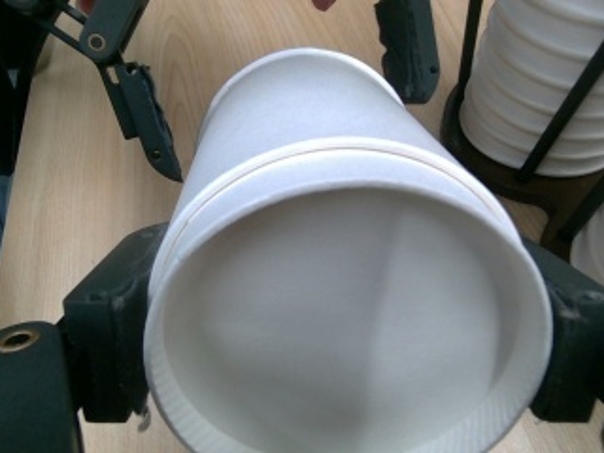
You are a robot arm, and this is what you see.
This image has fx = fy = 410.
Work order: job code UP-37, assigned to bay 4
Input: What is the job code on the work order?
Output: UP-37
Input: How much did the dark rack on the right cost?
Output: The photo can't tell that.
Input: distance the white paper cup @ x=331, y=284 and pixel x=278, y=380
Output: Approx. 2 cm
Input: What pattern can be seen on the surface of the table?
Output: The table has a light brown wood grain pattern.
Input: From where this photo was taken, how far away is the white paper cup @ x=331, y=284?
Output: Approx. 7 cm
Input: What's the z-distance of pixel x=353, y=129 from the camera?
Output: Approx. 7 cm
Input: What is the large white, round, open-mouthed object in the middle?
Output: It is a cup that looks like it's made of paper.
